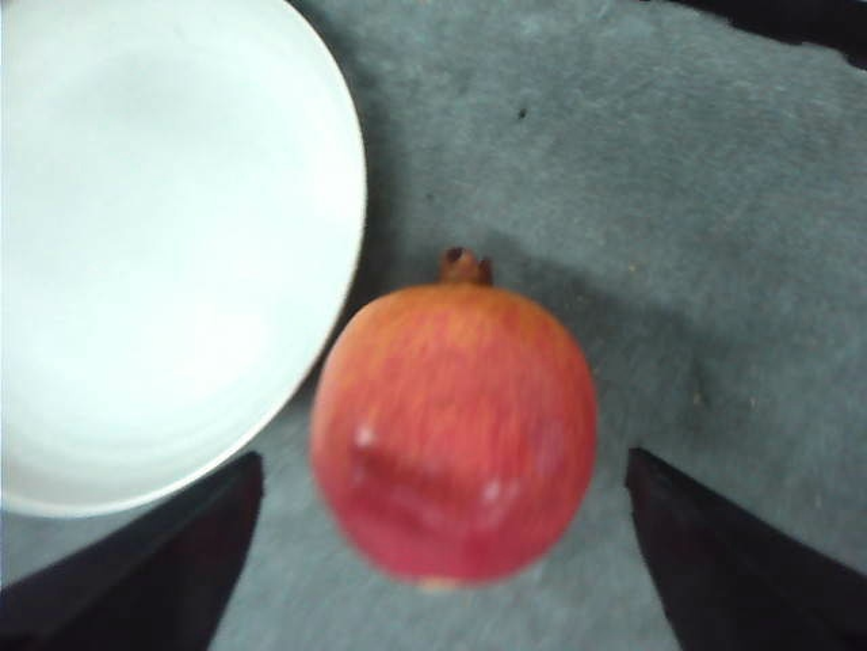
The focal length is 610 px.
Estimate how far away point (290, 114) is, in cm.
22.9
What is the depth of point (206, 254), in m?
0.229
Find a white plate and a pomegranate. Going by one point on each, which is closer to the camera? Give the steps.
White plate: pixel (184, 155), depth ≈ 23.7 cm
Pomegranate: pixel (453, 441), depth ≈ 13.2 cm
Depths: 13.2 < 23.7
Closer to the camera: pomegranate
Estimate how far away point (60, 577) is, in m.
0.078
